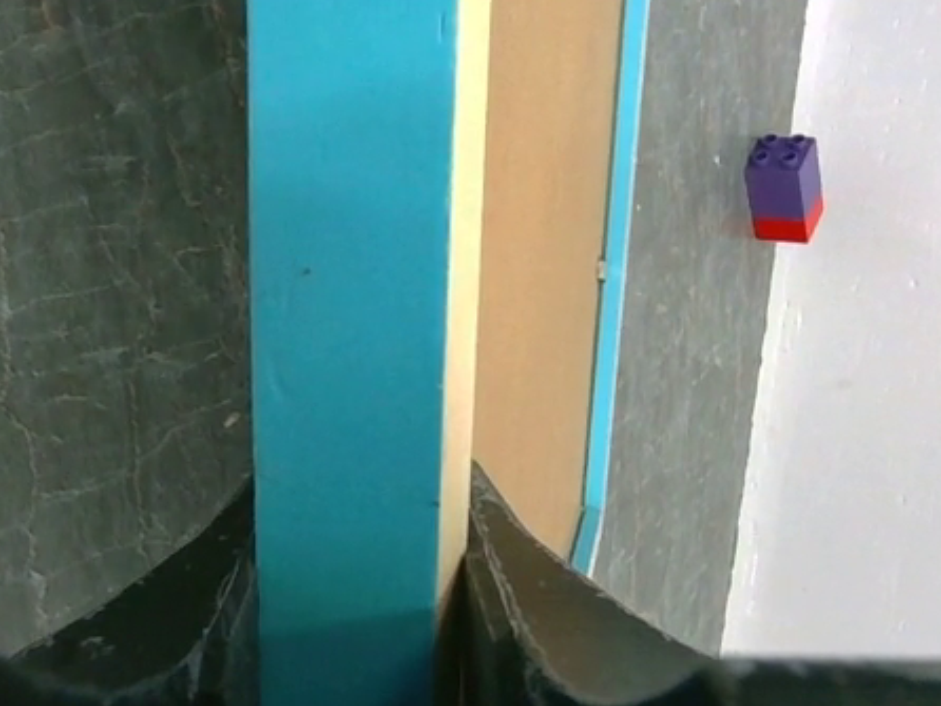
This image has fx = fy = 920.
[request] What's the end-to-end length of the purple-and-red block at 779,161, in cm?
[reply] 6.4 centimeters.
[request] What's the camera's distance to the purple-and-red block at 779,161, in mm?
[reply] 531 millimeters.
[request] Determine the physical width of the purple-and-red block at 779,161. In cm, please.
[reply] 4.3 centimeters.
